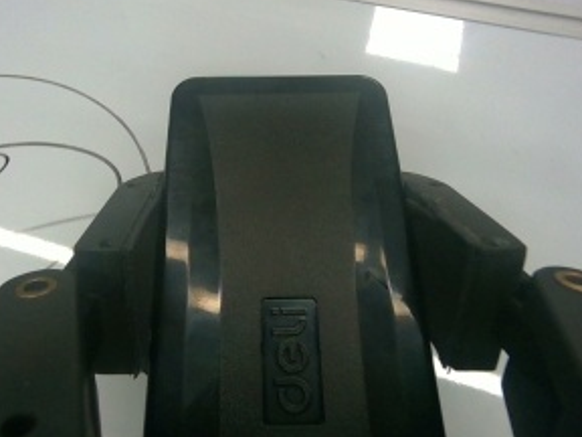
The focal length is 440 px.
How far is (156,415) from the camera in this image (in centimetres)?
6.9

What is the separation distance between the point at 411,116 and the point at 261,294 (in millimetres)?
109

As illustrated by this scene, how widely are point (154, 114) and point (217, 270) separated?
0.311 ft

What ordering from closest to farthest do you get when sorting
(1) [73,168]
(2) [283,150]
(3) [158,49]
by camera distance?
1. (2) [283,150]
2. (1) [73,168]
3. (3) [158,49]

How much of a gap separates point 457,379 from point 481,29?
0.140 meters

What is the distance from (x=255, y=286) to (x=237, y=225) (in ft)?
0.040

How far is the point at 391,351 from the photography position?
0.244 feet

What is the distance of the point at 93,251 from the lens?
0.215 feet

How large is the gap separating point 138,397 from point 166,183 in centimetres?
5.5

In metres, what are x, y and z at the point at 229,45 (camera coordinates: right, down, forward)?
(-0.024, -0.068, 0.170)

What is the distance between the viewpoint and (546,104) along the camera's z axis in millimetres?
168

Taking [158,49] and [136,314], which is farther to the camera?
[158,49]

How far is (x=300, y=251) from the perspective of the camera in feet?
0.262

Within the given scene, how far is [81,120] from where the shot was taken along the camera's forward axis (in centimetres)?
14.8

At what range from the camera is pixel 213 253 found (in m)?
0.079

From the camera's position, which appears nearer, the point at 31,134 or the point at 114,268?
the point at 114,268

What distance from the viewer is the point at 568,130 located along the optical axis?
0.163 metres

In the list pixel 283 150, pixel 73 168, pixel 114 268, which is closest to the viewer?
pixel 114 268

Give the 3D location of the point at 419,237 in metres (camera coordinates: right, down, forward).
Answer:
(0.024, 0.004, 0.087)

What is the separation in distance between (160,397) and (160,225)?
1.24 inches

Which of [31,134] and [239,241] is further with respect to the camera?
[31,134]

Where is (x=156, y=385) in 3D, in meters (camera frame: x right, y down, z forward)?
(-0.022, 0.027, 0.071)

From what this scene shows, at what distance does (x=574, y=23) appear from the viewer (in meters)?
0.187
